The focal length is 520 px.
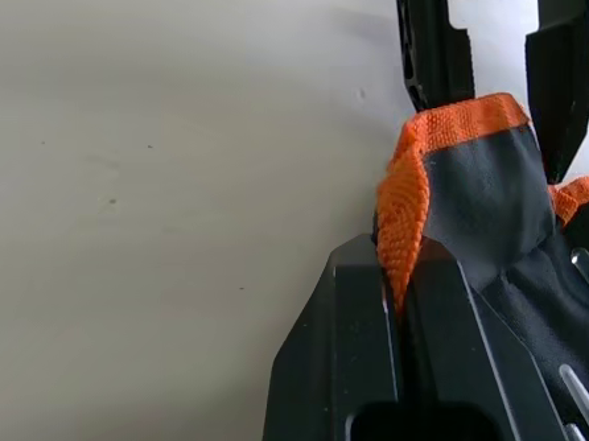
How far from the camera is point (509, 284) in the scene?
0.465ft

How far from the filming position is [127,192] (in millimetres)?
133

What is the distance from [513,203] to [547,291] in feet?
0.102

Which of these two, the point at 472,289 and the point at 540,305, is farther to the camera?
the point at 540,305

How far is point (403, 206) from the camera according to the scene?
8.4 cm

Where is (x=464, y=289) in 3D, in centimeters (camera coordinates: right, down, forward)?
(2.3, 0.9, 6.9)

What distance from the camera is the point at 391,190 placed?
0.097 m

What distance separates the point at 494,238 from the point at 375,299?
2.99 inches

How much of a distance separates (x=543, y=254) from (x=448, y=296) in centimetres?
9.9

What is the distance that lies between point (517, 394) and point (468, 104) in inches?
3.56

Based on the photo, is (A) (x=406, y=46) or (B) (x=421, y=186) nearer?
(B) (x=421, y=186)

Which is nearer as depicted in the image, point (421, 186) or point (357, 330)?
point (357, 330)

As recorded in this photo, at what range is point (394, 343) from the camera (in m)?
0.062

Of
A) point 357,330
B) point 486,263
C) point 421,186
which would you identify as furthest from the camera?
point 486,263

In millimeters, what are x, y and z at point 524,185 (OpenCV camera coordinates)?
(62, -9, 136)

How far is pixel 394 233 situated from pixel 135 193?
0.252 feet

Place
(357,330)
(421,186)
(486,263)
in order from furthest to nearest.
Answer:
(486,263)
(421,186)
(357,330)

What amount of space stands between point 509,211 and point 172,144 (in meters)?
0.092

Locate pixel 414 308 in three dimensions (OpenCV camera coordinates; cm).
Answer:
(1.5, 1.1, 6.7)

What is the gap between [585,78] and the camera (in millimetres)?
147

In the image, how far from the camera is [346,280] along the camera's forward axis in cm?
7.1

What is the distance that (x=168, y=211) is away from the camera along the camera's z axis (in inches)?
5.27

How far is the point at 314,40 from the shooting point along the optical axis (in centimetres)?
19.0
